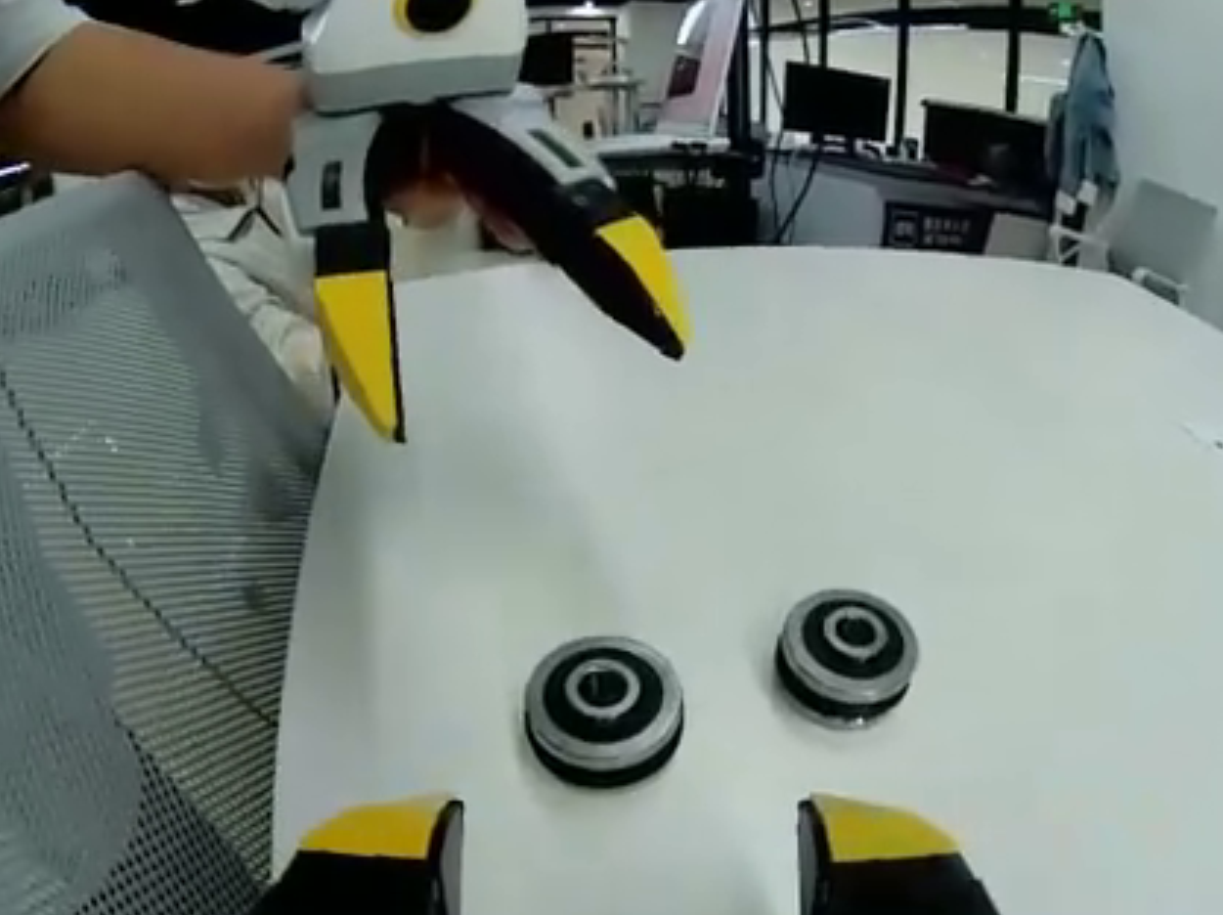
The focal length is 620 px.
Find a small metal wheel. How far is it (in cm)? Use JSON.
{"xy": [605, 693], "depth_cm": 15.6}
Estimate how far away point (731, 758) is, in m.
0.159
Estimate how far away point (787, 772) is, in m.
0.154
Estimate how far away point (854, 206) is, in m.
1.896
